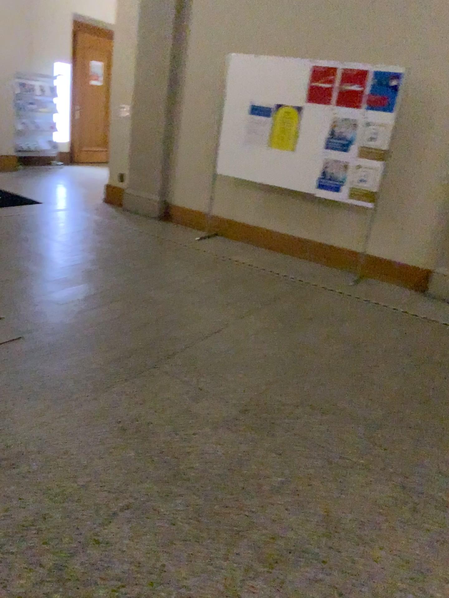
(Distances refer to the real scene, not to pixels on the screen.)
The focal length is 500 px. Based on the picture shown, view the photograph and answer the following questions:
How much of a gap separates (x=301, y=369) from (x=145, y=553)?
1636 millimetres

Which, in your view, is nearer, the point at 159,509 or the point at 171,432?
the point at 159,509

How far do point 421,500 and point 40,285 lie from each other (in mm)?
2955

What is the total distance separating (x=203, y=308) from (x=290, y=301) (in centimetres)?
82

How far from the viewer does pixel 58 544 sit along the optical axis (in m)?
1.64

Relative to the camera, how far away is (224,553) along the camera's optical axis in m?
1.68

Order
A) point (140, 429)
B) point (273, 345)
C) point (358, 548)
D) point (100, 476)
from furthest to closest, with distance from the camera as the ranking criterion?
1. point (273, 345)
2. point (140, 429)
3. point (100, 476)
4. point (358, 548)

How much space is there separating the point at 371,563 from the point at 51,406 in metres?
1.53

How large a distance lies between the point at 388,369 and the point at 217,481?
1639 millimetres

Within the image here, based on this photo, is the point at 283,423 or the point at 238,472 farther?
the point at 283,423

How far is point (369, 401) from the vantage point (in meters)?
2.78

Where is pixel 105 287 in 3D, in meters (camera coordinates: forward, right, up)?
(3.93, -0.94, 0.04)

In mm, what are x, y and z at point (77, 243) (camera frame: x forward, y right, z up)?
(4957, -1466, 496)

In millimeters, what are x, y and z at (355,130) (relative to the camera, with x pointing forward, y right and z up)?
(4598, 1224, 1503)

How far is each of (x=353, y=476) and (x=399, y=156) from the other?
3.47 meters

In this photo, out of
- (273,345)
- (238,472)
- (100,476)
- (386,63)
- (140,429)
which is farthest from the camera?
(386,63)

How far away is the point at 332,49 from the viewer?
4777 mm

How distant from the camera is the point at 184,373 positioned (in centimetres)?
281

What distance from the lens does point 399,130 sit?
4637 millimetres

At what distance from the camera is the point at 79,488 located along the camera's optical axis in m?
1.88

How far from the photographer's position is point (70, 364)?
8.96ft

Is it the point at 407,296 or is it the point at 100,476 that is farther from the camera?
the point at 407,296

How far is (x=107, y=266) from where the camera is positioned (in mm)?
4418
